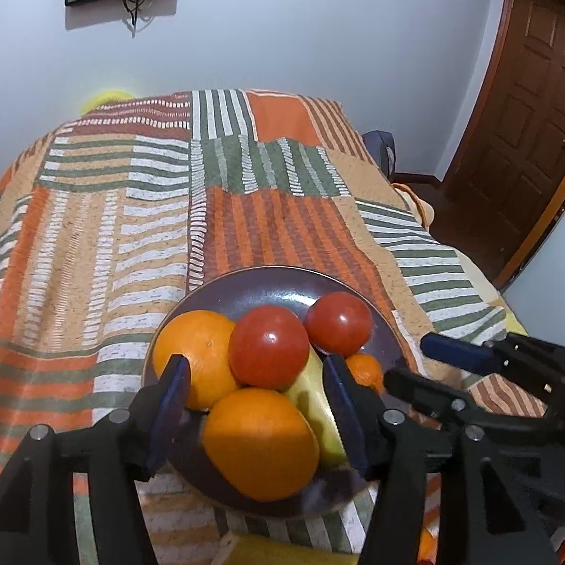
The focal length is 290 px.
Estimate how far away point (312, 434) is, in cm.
13.3
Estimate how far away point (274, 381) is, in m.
0.145
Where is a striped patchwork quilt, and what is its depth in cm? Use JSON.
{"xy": [143, 200], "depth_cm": 30.2}
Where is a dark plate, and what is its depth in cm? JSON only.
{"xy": [295, 290], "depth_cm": 24.0}
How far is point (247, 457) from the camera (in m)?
0.117
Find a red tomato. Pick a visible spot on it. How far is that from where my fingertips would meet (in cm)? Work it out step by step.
Where the fingertips would meet: at (257, 362), depth ≈ 13.1 cm
Red tomato: at (269, 345), depth ≈ 14.3 cm
Ahead = object depth − fingertip depth = 14.3 − 13.1 = 1.2 cm
Right of the fingertips ≈ 0.6 cm
Down from the fingertips ≈ -0.6 cm
Total distance = √(ahead² + right² + down²) = √(1.2² + 0.6² + (-0.6)²) = 1.5 cm
